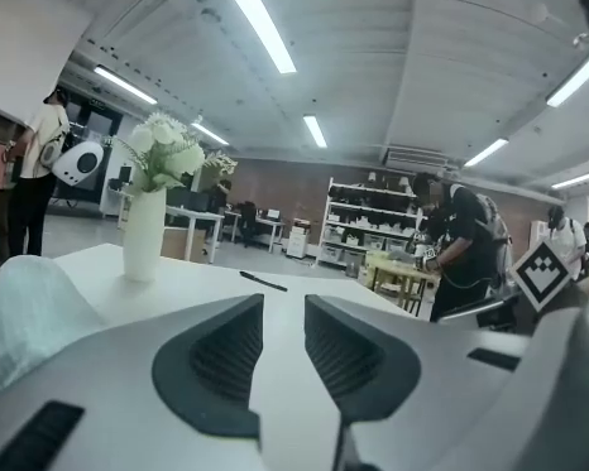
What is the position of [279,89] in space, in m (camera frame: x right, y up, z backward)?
(-0.204, 2.272, -2.435)

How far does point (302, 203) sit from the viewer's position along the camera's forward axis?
4.514m

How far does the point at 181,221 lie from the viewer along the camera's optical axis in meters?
2.864

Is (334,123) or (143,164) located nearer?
(143,164)

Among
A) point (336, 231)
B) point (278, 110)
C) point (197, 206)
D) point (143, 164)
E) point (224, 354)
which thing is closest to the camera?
point (224, 354)

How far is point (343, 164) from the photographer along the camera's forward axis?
14.329 feet

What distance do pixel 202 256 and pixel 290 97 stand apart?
298.9 centimetres

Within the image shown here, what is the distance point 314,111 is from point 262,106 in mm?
977

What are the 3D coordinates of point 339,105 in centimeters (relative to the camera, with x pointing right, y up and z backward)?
(76.7, 209.7, -264.1)

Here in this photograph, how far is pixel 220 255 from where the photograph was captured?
3.280 meters

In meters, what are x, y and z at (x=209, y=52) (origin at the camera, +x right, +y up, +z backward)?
(-1.118, 2.389, -1.678)

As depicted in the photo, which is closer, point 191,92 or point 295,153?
point 191,92

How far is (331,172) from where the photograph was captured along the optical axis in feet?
14.482

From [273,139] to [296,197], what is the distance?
5.276ft

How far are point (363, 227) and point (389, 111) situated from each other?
231.9cm

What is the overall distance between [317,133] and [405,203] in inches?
93.34

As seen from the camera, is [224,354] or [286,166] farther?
[286,166]

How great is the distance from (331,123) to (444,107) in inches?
77.56

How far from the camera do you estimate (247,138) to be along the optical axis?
14.880 ft

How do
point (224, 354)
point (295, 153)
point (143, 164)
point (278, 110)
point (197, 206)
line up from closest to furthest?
point (224, 354), point (143, 164), point (197, 206), point (278, 110), point (295, 153)

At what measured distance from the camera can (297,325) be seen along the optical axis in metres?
0.331

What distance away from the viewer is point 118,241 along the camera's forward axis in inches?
91.42

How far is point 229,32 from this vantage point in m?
1.366
